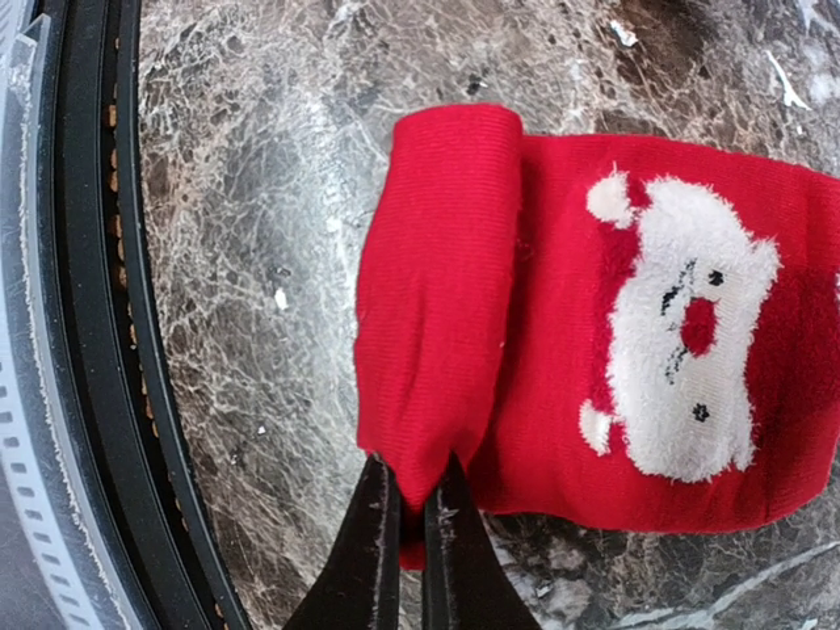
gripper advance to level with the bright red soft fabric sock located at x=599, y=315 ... 0.02 m.
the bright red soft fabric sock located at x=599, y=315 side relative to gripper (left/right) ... Right.
